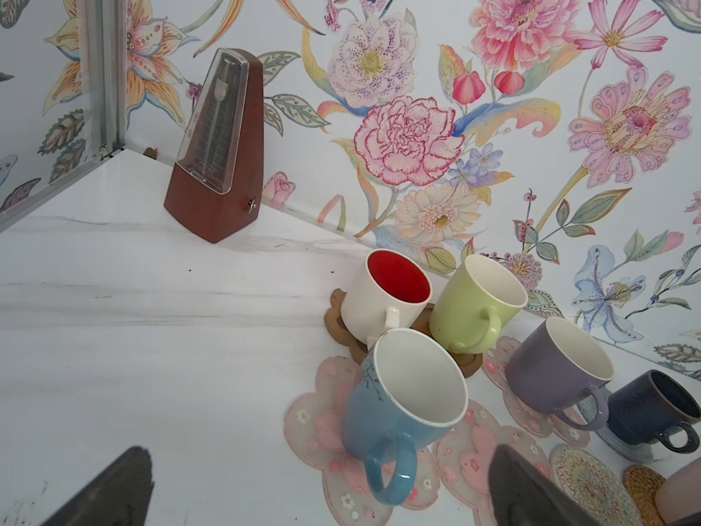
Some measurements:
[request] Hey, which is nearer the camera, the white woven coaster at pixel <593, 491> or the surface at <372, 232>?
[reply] The white woven coaster at pixel <593, 491>.
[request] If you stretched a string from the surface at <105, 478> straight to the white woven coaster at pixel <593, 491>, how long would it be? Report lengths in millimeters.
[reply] Around 501 mm.
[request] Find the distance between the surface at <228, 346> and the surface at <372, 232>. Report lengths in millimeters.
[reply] Around 351 mm.
